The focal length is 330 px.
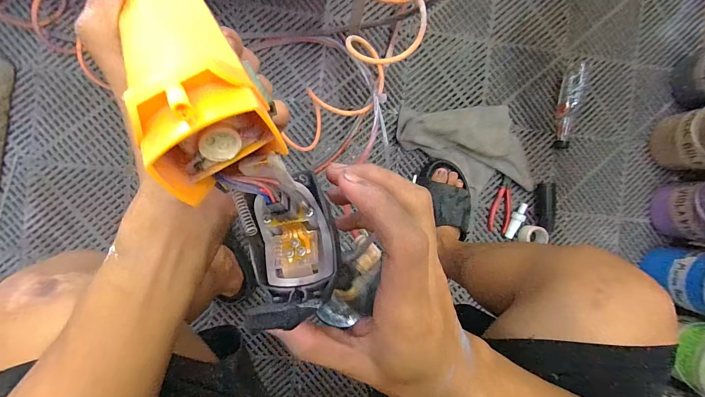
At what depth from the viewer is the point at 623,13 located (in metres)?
0.836

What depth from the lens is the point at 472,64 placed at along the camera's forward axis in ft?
2.598

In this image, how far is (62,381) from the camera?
0.184 m

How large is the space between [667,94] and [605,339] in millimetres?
937

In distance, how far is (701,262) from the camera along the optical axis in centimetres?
73.4

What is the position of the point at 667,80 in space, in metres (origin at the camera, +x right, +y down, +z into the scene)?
(0.821, -0.307, 0.852)

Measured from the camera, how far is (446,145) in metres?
0.760

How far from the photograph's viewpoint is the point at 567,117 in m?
0.800

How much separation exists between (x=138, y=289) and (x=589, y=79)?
103.9 cm

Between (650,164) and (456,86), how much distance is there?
55.2 centimetres

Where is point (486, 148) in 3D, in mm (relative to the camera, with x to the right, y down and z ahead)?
(315, -118, 770)

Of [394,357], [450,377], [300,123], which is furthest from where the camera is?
[300,123]

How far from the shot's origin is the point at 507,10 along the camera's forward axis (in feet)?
2.616

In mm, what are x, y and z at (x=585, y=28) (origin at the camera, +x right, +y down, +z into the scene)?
(587, -427, 826)

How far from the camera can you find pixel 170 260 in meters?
0.194

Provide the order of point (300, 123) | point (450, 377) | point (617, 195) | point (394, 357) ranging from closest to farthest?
point (394, 357) → point (450, 377) → point (300, 123) → point (617, 195)

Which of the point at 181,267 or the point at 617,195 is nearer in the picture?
the point at 181,267

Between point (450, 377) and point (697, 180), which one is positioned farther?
point (697, 180)

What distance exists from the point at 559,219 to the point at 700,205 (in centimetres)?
28.7

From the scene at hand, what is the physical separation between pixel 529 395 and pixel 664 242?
896 mm

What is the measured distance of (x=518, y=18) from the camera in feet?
2.626

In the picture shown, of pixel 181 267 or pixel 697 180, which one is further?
pixel 697 180

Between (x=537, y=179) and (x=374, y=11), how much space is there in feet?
1.848
